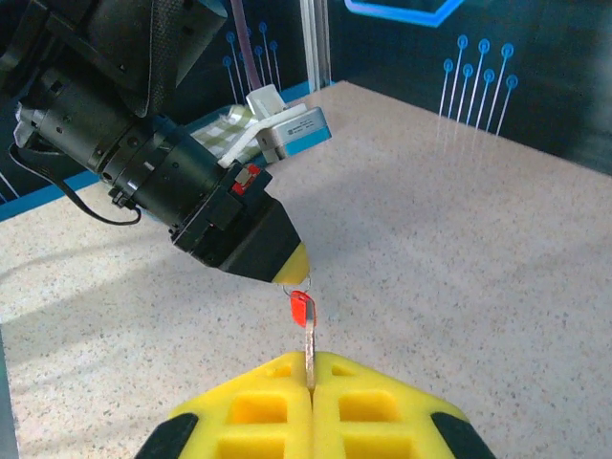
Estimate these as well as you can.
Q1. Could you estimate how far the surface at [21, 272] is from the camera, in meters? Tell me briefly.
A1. The surface at [21, 272] is at a depth of 0.468 m.

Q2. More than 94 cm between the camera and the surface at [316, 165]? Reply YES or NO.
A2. NO.

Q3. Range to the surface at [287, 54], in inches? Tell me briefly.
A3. The depth of the surface at [287, 54] is 31.5 in.

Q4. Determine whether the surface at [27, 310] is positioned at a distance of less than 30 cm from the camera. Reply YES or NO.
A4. NO.

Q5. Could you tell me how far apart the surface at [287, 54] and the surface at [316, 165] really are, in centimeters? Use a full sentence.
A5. The vector from the surface at [287, 54] to the surface at [316, 165] has a length of 36.2 cm.

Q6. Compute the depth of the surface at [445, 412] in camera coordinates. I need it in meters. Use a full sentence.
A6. Along the camera's viewing axis, the surface at [445, 412] is 0.063 m out.

